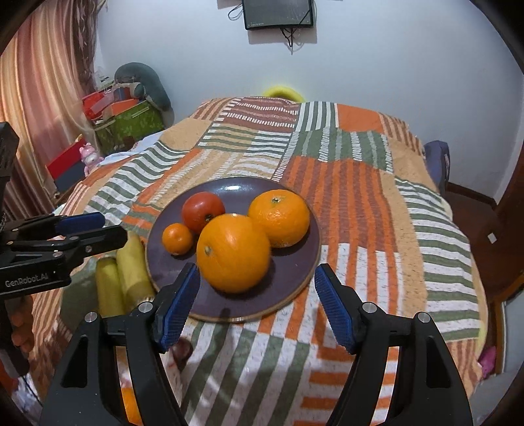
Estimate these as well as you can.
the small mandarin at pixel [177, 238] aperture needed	3 cm
